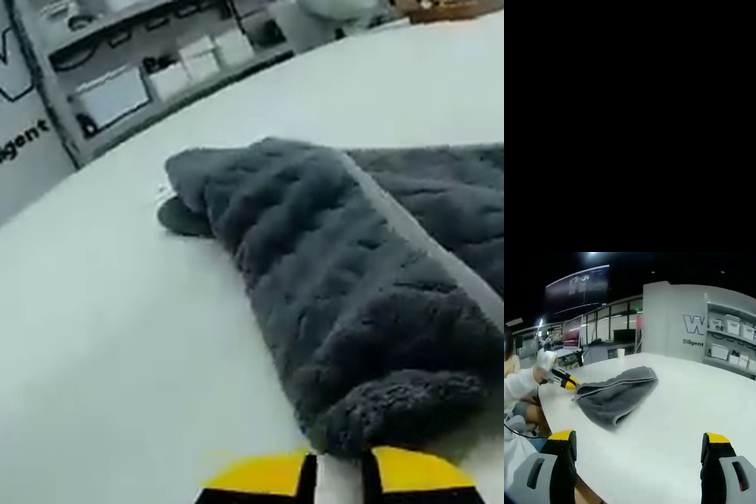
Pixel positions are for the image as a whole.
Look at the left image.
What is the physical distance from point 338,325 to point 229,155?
0.657 feet

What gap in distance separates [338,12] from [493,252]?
1.61 m

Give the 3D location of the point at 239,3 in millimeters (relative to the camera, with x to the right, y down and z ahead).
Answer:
(-182, -1925, 2806)

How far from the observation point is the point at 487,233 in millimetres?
171

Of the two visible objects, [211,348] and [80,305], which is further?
[80,305]

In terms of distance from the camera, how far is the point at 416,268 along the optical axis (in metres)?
0.15

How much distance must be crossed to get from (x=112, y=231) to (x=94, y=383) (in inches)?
10.04

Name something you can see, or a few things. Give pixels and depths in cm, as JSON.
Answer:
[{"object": "folded grey towel", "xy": [421, 261], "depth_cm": 15.4}]

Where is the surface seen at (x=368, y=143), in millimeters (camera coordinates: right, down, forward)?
(112, -108, 387)

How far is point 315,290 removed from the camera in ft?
0.60

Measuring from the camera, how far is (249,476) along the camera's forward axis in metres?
0.09

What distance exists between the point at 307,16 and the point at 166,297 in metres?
1.68

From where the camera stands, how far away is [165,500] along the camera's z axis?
15.5 centimetres

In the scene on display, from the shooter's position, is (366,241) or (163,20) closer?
(366,241)

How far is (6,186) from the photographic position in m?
2.25

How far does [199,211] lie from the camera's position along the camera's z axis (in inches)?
13.00

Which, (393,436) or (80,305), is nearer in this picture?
(393,436)

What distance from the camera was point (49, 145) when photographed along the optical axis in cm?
236.3
